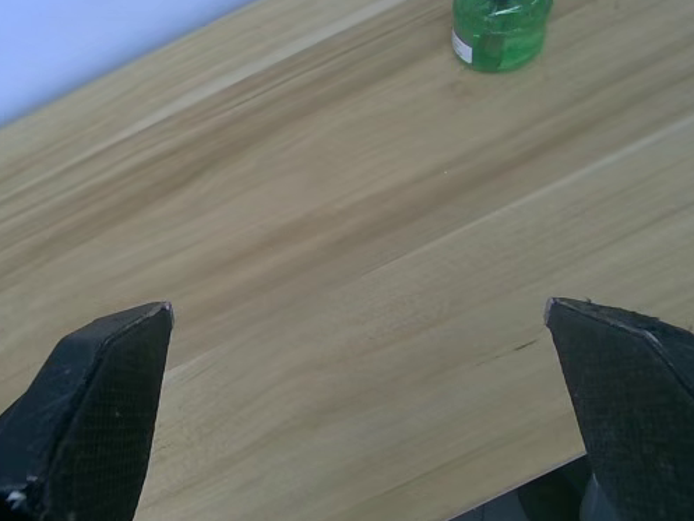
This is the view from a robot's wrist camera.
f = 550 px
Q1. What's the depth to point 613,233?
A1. 9 in

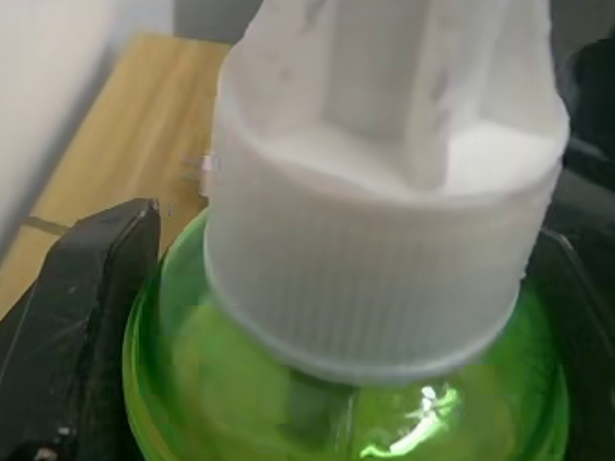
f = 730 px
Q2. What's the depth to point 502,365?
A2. 3 in

